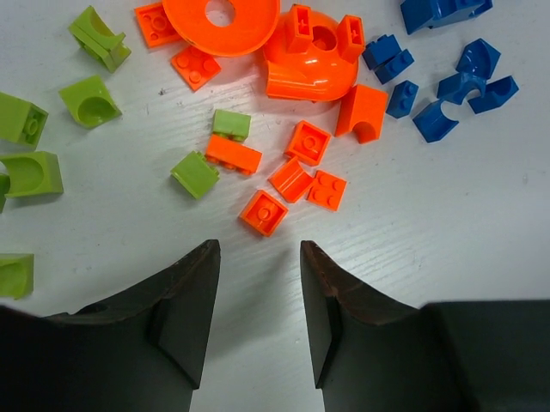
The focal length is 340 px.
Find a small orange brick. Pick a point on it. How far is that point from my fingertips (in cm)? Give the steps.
Where the fingertips would meet: at (263, 247), depth: about 14.9 cm
Small orange brick: at (195, 66), depth: about 14.7 cm
Ahead = object depth - fingertip depth = 14.7 - 14.9 = -0.2 cm
Right of the fingertips: about -3.0 cm
Down from the fingertips: about -8.0 cm
Distance = sqrt(ahead^2 + right^2 + down^2) = sqrt((-0.2)^2 + (-3.0)^2 + (-8.0)^2) = 8.5 cm
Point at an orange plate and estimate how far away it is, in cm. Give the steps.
Location: (251, 29)
Edge pixels: (174, 28), (274, 28)
Span in pixels = 274 - 174 = 100 px
Physical span: about 4.0 cm
Distance = focal length * physical span / span in pixels = 340 * 4.0 / 100 = 13.6 cm
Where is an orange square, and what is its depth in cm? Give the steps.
Location: (264, 212)
Edge pixels: (249, 202), (279, 224)
Span in pixels = sqrt((279 - 249)^2 + (224 - 202)^2) = 37 px
Physical span: about 1.7 cm
Distance = focal length * physical span / span in pixels = 340 * 1.7 / 37 = 15.6 cm
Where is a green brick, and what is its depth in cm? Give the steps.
Location: (198, 176)
Edge pixels: (182, 160), (210, 188)
Span in pixels = sqrt((210 - 182)^2 + (188 - 160)^2) = 40 px
Physical span: about 1.6 cm
Distance = focal length * physical span / span in pixels = 340 * 1.6 / 40 = 13.6 cm
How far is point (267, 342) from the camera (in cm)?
16.4
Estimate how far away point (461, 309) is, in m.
0.03
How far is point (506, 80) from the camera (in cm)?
17.5
